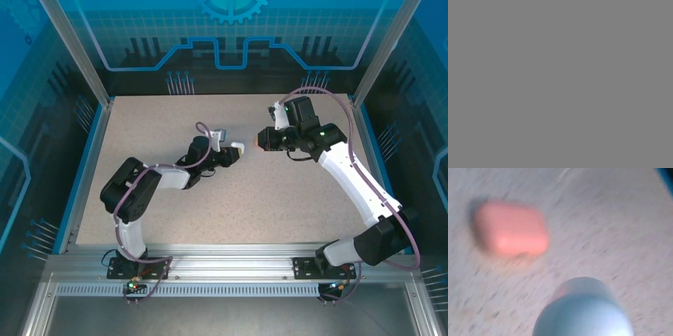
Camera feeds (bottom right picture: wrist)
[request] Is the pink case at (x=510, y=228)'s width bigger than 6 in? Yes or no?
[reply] No
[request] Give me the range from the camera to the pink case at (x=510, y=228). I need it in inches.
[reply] Approximately 9.0 in
